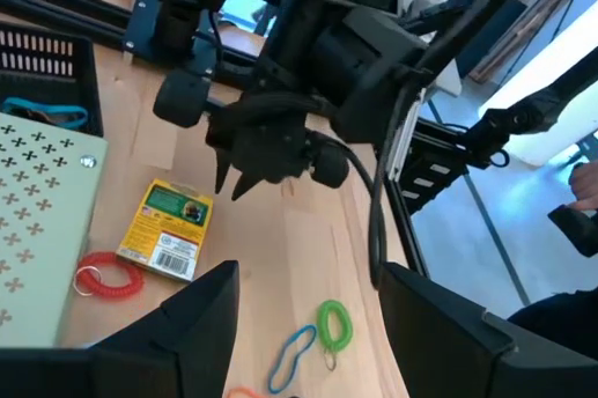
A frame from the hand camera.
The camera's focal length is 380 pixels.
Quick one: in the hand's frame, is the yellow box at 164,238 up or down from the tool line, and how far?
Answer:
9.1 cm down
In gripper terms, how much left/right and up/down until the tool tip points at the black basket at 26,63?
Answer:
28.1 cm left, then 7.0 cm up
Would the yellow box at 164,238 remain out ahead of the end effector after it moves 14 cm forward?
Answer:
yes
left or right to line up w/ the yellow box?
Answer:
left
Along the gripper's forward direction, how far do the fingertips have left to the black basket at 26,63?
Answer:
approximately 34.0 cm
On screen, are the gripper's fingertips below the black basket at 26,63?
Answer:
yes
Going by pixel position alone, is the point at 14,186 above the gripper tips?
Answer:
yes
